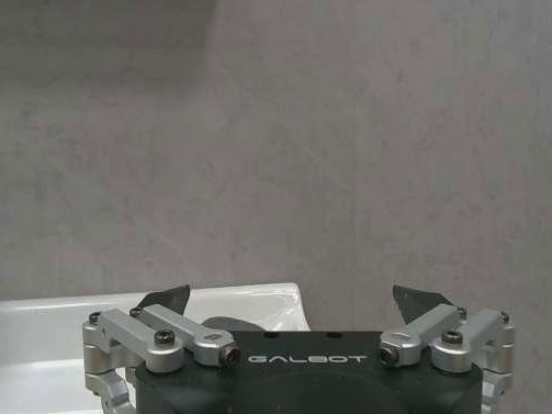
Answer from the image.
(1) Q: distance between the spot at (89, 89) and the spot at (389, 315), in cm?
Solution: 48.1 cm
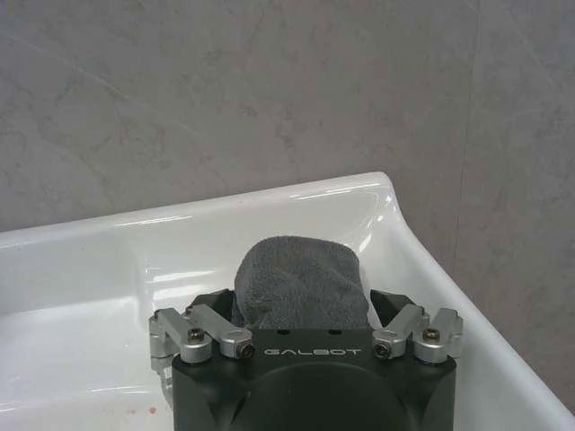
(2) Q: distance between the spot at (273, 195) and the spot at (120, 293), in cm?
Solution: 15.5 cm
